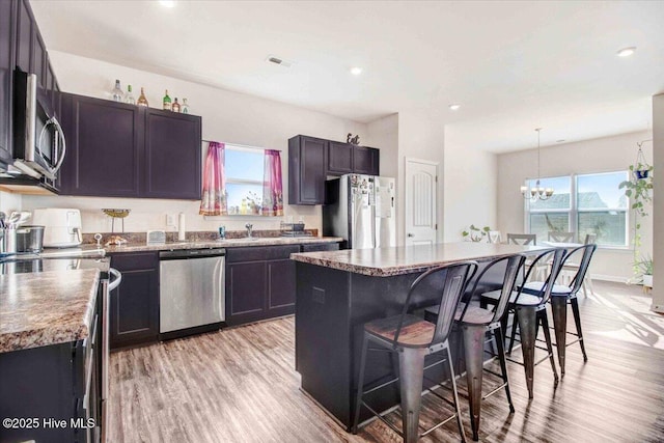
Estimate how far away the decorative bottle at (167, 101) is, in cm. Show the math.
Endpoints: (167, 89), (167, 110)
True size ≈ 22.6 cm
Size in the image = 110 − 89 = 21 px
Focal length ≈ 320 px
Depth = focal length × true size ÷ size in the image = 320 × 22.6 ÷ 21 = 344.4 cm
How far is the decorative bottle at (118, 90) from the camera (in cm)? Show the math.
Endpoints: (117, 79), (117, 101)
True size ≈ 22.9 cm
Size in the image = 101 − 79 = 22 px
Depth = focal length × true size ÷ size in the image = 320 × 22.9 ÷ 22 = 333.1 cm
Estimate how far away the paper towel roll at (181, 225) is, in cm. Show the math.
Endpoints: (181, 212), (181, 241)
True size ≈ 33.1 cm
Size in the image = 241 − 212 = 29 px
Depth = focal length × true size ÷ size in the image = 320 × 33.1 ÷ 29 = 365.2 cm
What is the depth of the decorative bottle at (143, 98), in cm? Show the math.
Endpoints: (142, 87), (142, 106)
True size ≈ 20.0 cm
Size in the image = 106 − 87 = 19 px
Depth = focal length × true size ÷ size in the image = 320 × 20.0 ÷ 19 = 336.8 cm
